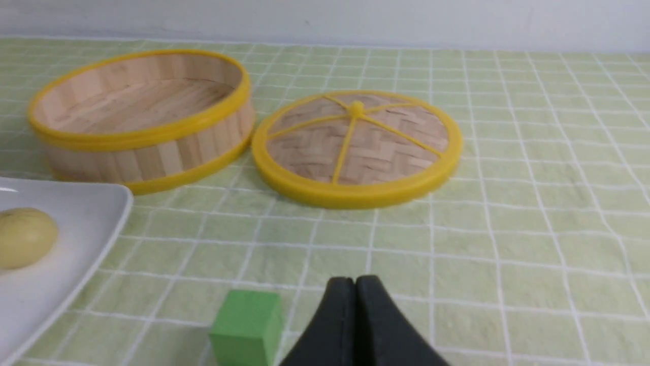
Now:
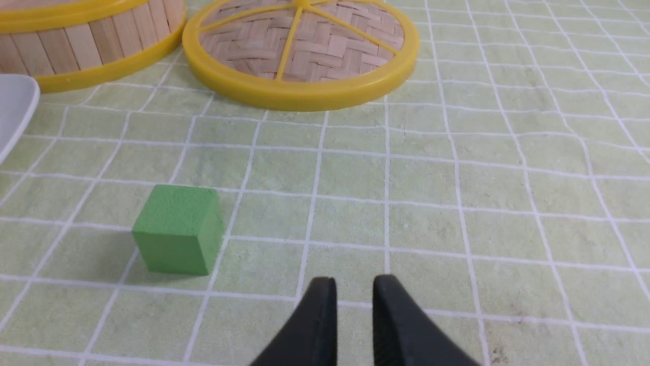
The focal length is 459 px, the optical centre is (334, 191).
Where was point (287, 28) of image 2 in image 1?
[343, 136]
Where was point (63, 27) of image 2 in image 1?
[155, 144]
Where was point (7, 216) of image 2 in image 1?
[103, 310]
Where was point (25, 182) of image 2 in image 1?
[119, 279]
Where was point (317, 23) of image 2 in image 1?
[369, 130]
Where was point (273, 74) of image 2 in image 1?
[329, 178]
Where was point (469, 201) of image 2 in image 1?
[510, 300]
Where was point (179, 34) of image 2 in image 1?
[249, 140]
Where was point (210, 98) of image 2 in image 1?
[273, 199]
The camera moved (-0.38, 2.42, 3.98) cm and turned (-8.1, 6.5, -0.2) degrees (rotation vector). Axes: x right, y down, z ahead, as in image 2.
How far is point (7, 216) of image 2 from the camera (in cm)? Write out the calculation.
Match in image 1: (103, 310)
Lens distortion: small
Corrected for the turn = (103, 310) rotated by (8.1, -6.5, 0.2) degrees = (41, 247)
Disparity in x = 41 − 7 = 34 px
Pixels from centre = 41 − 334 = -293 px
Depth = (focal length × move right − pixels from centre × move ahead) / disparity = (459 × (-0.38) − (-293) × 3.98) / 34 = (-174.42 − (-1166.14)) / 34 = 991.72 / 34 = 29.2 cm
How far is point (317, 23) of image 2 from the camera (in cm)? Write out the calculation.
Match in image 1: (369, 130)
Lens distortion: small
Corrected for the turn = (369, 130) rotated by (8.1, -6.5, 0.2) degrees = (317, 62)
Disparity in y = 62 − 23 = 39 px
Pixels from centre = 62 − 191 = -129 px
Depth = (focal length × move down − pixels from centre × move ahead) / disparity = (459 × 2.42 − (-129) × 3.98) / 39 = (1110.78 − (-513.42)) / 39 = 1624.2 / 39 = 41.6 cm
